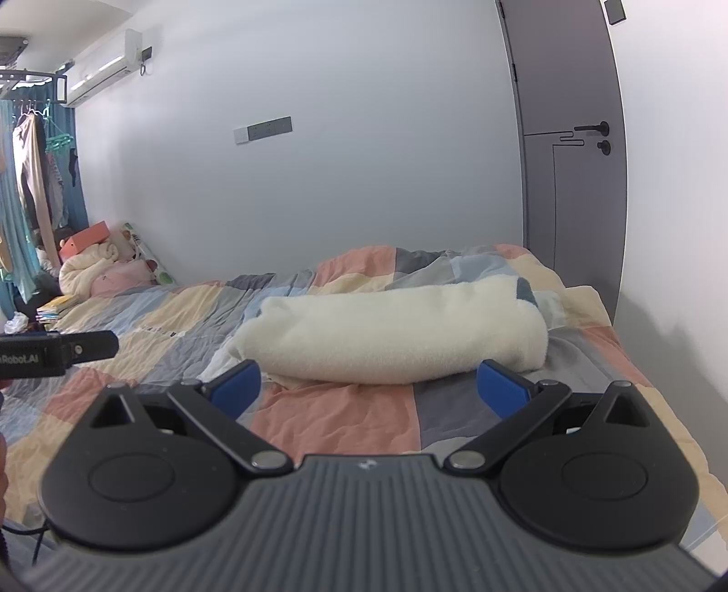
Point [473, 347] vs point [600, 219]: is the first one farther from the camera? (Y/N)
Answer:
N.
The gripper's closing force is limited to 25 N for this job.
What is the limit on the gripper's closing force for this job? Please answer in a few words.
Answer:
25 N
For the bed cover at [337, 415] and point [387, 81], which is farther from the camera?
Answer:
My answer is point [387, 81].
Work out how far point [307, 239] is from the camera's viewpoint. Measure in metres. No need to be exact.
Answer:
I'd say 2.0 metres.
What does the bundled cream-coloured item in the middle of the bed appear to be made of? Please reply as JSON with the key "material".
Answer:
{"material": "soft fabric"}
Compute the depth of point [157, 212] in camera coordinates. Measure in metres. No need to be exact.
Answer:
Close to 1.9 metres.
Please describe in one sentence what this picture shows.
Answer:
A dark gripper with blue pads on its fingers faces a bed with a multicoloured cover and a bundled cream-coloured item on it, in a room with pale walls, a grey door and clothes hanging at the left.
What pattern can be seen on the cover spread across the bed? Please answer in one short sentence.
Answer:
The cover has a patchwork of coloured blocks in grey, blue, salmon and cream.
